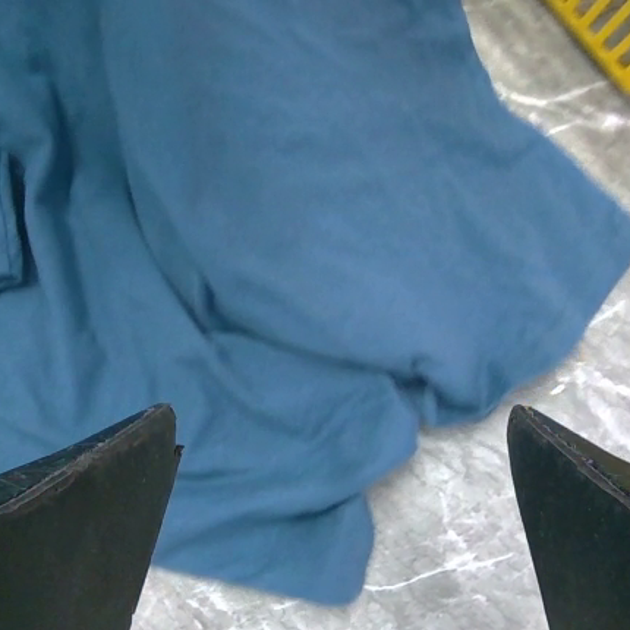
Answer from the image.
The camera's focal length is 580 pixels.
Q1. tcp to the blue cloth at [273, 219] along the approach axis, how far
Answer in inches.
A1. 6.7in.

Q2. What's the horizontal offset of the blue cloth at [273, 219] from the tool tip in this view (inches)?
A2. Left: 1.7in.

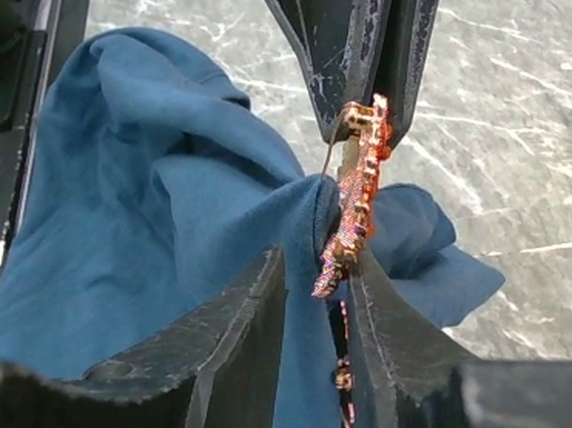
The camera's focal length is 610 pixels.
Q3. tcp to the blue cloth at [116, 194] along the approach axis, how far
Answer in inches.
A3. 7.1in.

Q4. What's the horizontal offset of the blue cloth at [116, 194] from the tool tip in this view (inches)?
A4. Left: 5.8in.

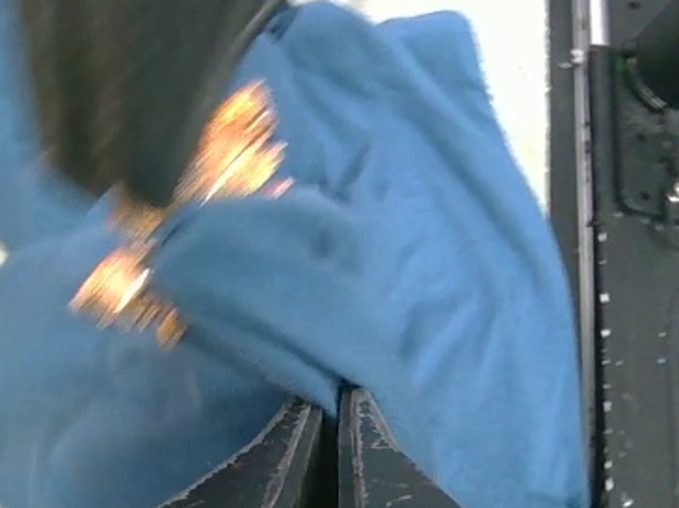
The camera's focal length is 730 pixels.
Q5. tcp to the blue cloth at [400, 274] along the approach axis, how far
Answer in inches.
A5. 6.6in.

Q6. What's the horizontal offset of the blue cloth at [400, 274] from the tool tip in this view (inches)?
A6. Right: 0.9in.

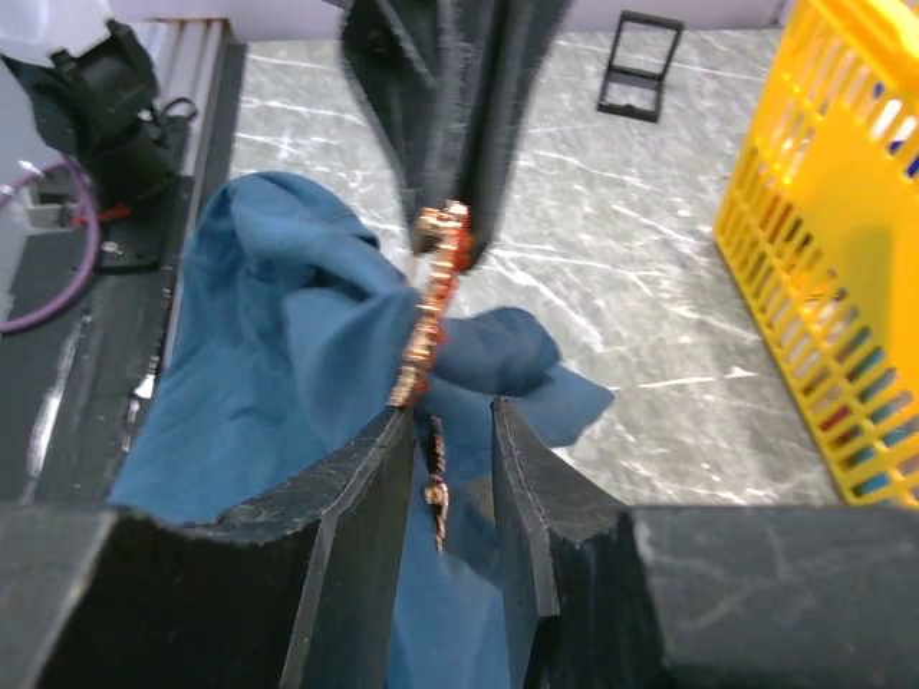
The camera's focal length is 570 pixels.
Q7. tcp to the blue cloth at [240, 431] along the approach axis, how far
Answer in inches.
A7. 4.6in.

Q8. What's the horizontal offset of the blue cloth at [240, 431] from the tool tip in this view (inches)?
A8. Left: 6.0in.

